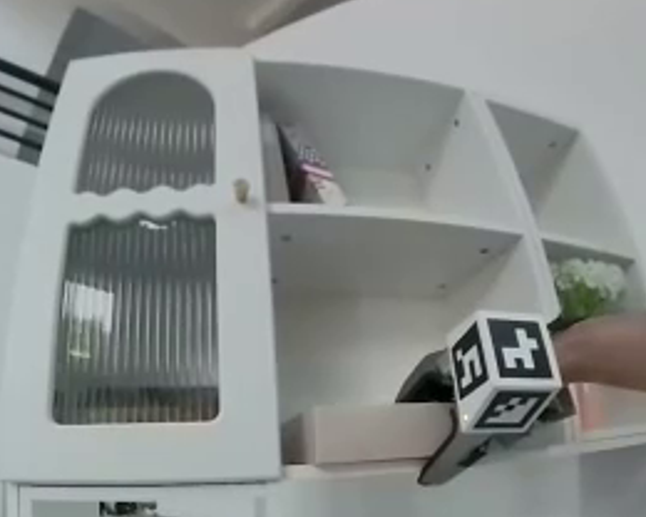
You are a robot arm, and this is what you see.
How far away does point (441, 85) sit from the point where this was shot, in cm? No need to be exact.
I'd say 72 cm.

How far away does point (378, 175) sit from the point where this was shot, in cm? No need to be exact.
I'd say 89 cm.

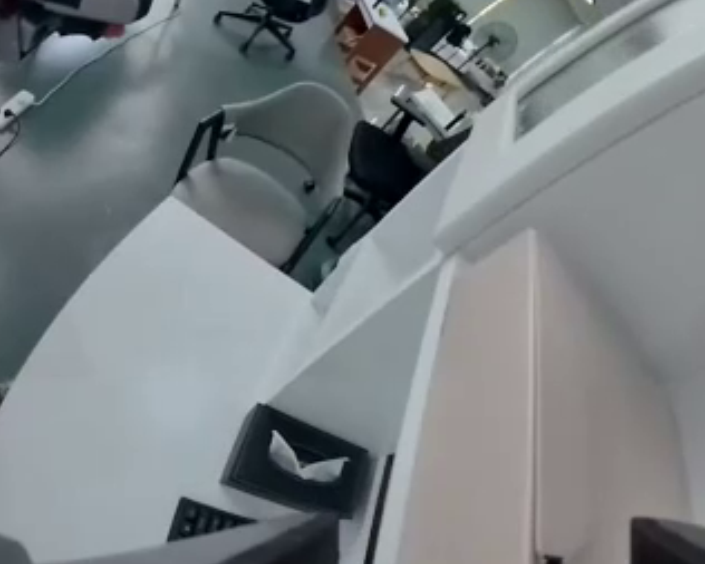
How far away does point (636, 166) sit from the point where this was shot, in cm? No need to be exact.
I'd say 13 cm.

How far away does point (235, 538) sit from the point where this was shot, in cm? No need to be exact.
I'd say 6 cm.

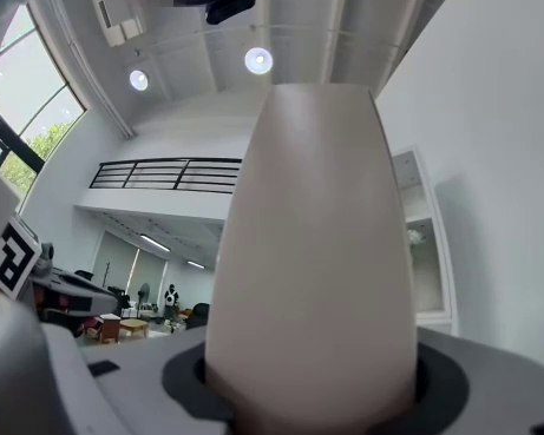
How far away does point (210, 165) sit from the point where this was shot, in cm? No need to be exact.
I'd say 349 cm.

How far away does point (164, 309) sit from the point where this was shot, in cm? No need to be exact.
I'd say 580 cm.

